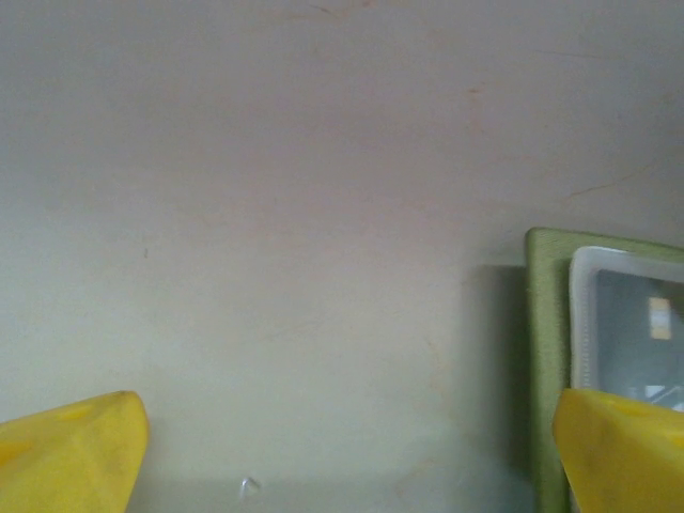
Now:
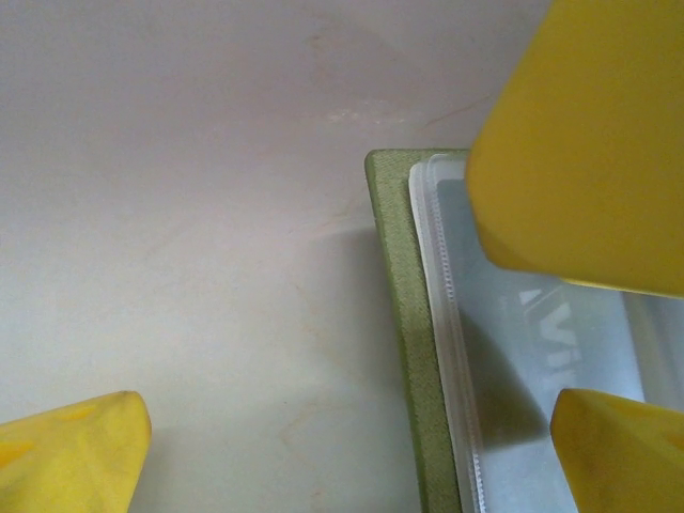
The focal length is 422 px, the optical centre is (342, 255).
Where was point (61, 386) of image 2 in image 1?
[191, 411]
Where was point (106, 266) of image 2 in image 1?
[247, 295]
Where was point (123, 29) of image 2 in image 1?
[289, 50]
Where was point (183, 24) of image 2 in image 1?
[347, 54]
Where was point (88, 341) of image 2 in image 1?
[221, 369]
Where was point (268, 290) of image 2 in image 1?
[401, 341]
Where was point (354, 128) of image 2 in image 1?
[499, 189]
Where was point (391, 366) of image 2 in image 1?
[507, 432]
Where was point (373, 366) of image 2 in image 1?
[490, 430]
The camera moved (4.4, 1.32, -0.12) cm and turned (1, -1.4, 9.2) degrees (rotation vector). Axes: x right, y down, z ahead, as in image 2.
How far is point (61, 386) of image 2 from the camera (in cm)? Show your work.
In image 1: (191, 411)
Lens distortion: small
Without the rotation = (191, 411) rotated by (-1, 1.4, -9.2) degrees = (229, 440)
Parallax in x = 229 - 61 = 168 px
Pixels from centre = 229 - 342 = -113 px
Depth = (focal length × move right - pixels from centre × move ahead) / parallax = (422 × 4.4 - (-113) × (-0.12)) / 168 = (1856.8 - 13.56) / 168 = 1843.24 / 168 = 11.0 cm
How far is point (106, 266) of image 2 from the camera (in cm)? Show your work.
In image 1: (247, 295)
Lens distortion: small
Without the rotation = (247, 295) rotated by (-1, 1.4, -9.2) degrees = (266, 316)
Parallax in x = 266 - 106 = 160 px
Pixels from centre = 266 - 342 = -76 px
Depth = (focal length × move right - pixels from centre × move ahead) / parallax = (422 × 4.4 - (-76) × (-0.12)) / 160 = (1856.8 - 9.12) / 160 = 1847.68 / 160 = 11.5 cm
